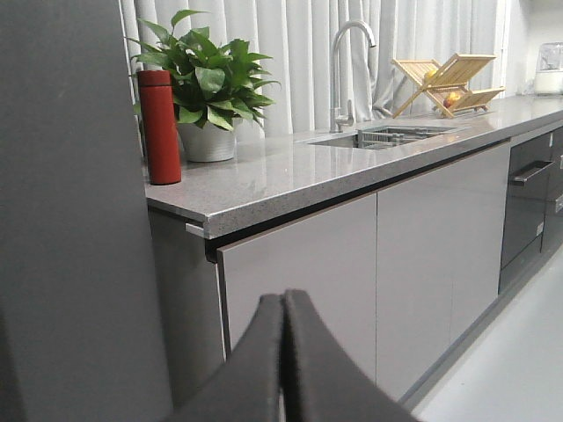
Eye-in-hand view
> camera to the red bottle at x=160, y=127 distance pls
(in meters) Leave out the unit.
0.839
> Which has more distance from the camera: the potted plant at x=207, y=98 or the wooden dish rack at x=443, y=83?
wooden dish rack
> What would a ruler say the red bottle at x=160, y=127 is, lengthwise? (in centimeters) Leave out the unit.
22.1
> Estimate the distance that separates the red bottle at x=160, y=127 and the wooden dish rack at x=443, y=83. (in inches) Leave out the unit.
64.8
